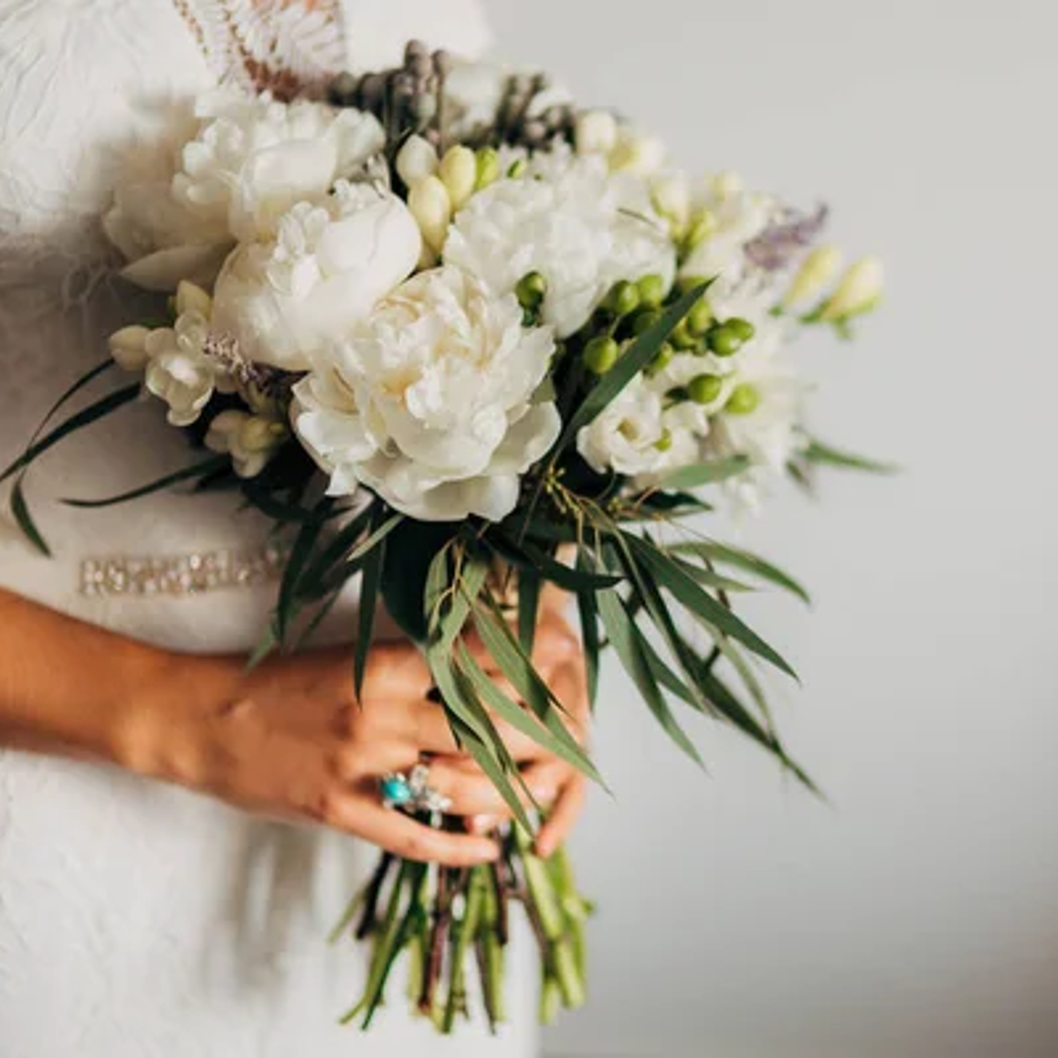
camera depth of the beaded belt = 69.5 cm
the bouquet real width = 26.5 cm
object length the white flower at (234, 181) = 8.2 cm
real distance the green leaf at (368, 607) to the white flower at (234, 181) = 13.1 cm
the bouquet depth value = 58.2 cm
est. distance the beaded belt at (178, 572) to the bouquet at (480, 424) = 16.6 cm
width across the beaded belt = 1.2 cm
